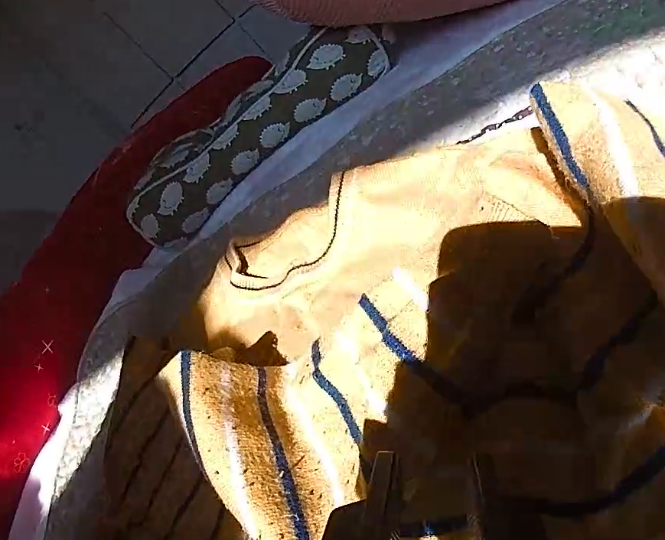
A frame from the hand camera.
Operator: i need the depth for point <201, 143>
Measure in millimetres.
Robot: Around 617 mm.
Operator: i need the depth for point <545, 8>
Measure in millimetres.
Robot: Around 367 mm.
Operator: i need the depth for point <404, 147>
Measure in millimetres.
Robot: Around 333 mm.
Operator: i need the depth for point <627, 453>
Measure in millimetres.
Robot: Around 103 mm.
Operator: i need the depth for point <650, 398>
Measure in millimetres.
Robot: Around 104 mm.
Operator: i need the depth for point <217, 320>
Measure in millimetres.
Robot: Around 350 mm.
